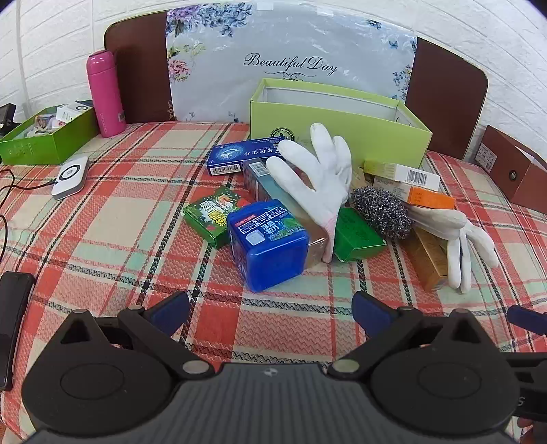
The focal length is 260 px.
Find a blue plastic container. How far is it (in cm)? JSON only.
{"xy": [270, 246], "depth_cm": 19.2}
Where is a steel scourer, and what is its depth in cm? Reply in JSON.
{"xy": [383, 211], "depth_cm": 24.6}
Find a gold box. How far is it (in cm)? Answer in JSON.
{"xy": [427, 263], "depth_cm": 22.7}
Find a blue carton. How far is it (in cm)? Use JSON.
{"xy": [242, 155], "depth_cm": 32.8}
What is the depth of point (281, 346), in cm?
18.7
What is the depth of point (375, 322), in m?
0.10
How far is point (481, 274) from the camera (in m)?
0.25
